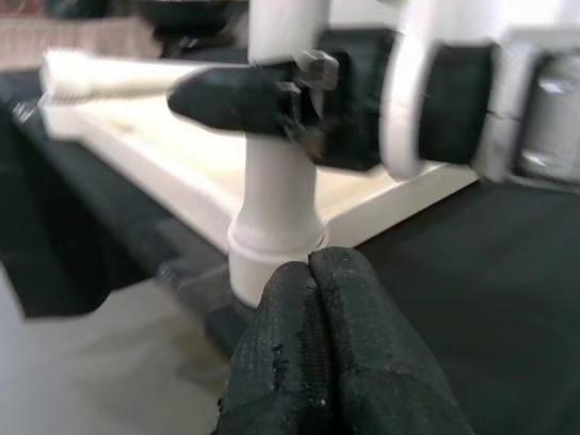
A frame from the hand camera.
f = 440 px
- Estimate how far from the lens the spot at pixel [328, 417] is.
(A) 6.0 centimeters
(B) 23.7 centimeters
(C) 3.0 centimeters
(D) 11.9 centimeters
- A
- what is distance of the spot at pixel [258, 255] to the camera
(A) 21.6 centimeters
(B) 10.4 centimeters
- A
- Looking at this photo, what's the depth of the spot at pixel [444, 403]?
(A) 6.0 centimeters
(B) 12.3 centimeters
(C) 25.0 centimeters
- A
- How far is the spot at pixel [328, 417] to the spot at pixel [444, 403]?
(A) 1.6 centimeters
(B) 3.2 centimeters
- A
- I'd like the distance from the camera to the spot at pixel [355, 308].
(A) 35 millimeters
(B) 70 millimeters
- B
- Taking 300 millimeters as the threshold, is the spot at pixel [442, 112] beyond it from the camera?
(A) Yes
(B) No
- B
